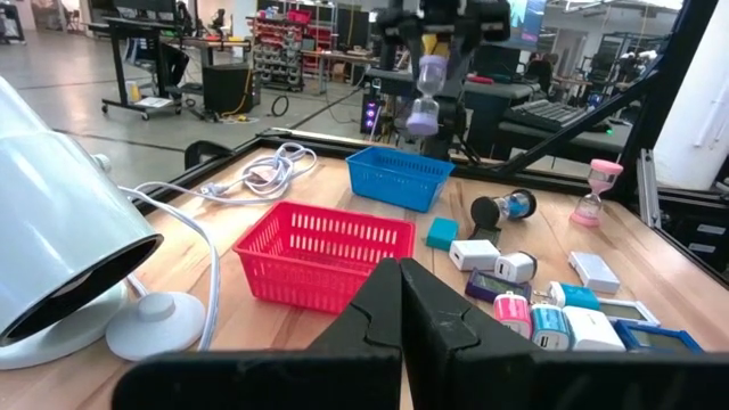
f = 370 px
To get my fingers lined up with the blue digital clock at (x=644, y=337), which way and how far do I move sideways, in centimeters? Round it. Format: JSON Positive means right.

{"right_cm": 24}

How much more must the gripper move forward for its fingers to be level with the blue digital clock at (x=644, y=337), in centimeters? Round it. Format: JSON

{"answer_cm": 18}

